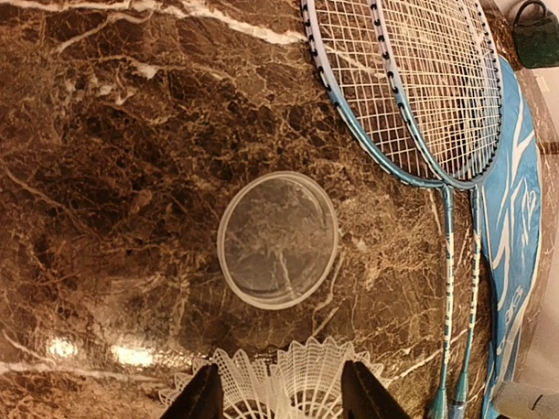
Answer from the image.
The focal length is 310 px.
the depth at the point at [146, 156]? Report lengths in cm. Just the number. 11.9
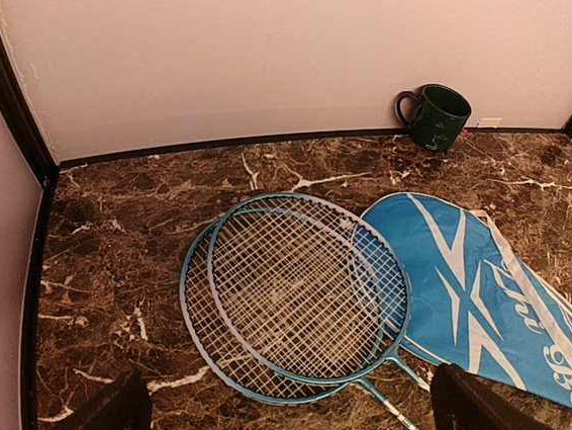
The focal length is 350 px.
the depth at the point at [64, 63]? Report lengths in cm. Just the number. 35.1
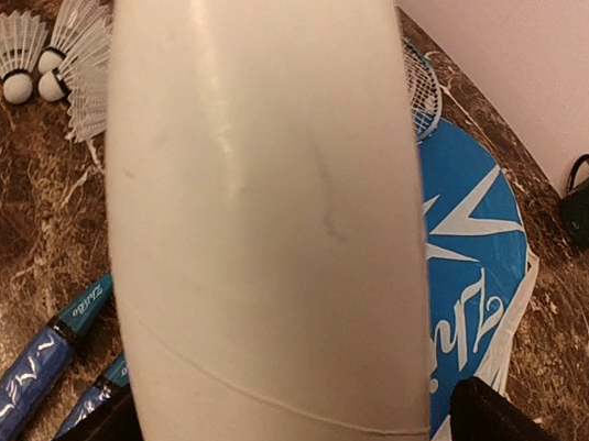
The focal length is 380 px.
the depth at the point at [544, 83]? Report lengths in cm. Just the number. 43.1
